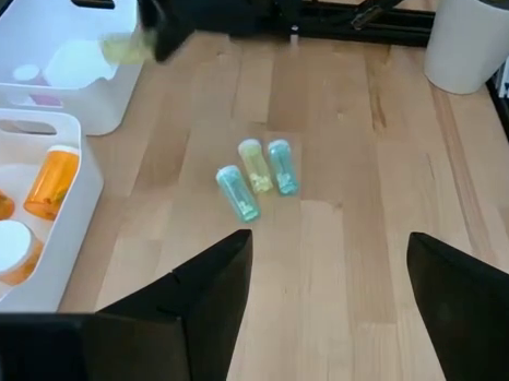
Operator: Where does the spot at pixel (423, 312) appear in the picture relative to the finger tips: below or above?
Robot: below
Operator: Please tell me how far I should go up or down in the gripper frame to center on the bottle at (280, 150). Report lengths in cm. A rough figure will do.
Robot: down by 4 centimetres
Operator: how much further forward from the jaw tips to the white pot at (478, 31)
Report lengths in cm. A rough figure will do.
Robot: 38 centimetres
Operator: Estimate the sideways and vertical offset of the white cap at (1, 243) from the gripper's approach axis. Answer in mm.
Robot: left by 247 millimetres and down by 81 millimetres
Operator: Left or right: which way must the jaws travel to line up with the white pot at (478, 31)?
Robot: right
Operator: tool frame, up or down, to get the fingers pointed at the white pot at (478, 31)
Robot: up
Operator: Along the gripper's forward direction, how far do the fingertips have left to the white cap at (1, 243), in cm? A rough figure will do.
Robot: 15 centimetres
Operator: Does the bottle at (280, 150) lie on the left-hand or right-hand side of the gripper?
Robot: left
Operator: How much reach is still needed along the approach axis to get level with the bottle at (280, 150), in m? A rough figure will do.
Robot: 0.30 metres
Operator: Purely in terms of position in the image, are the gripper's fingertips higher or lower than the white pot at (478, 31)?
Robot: lower
